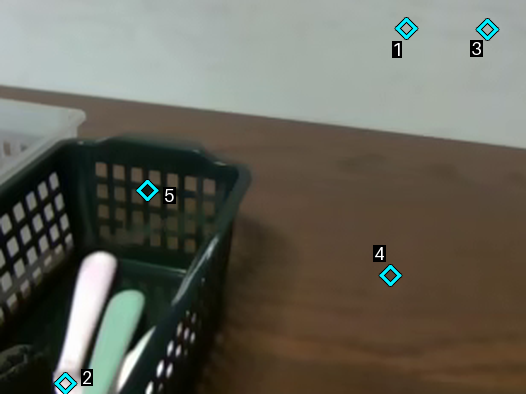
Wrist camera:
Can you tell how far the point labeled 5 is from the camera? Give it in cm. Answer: 37.9 cm
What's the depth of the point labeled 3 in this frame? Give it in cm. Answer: 54.6 cm
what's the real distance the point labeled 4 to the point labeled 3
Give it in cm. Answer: 30.2 cm
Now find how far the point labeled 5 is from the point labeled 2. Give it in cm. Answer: 13.1 cm
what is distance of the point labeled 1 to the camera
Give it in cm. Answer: 56.1 cm
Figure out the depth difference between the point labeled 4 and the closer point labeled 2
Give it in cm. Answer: 9.9 cm
